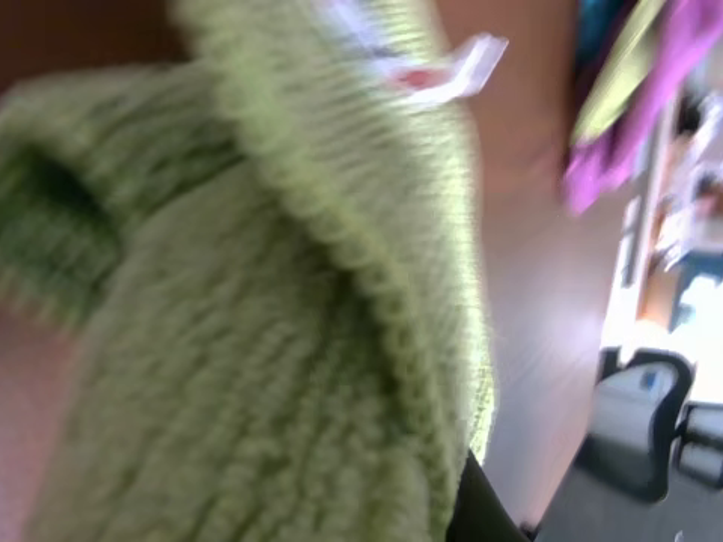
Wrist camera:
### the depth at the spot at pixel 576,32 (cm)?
Depth: 34.9 cm.

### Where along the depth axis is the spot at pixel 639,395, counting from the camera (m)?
The depth is 2.805 m.

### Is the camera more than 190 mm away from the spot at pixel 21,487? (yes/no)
no

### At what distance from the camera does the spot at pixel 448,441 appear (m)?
Looks like 0.075 m.

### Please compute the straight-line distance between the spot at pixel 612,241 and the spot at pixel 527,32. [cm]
Straight line: 47.5 cm.

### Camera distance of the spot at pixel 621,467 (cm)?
About 159.4 cm from the camera.

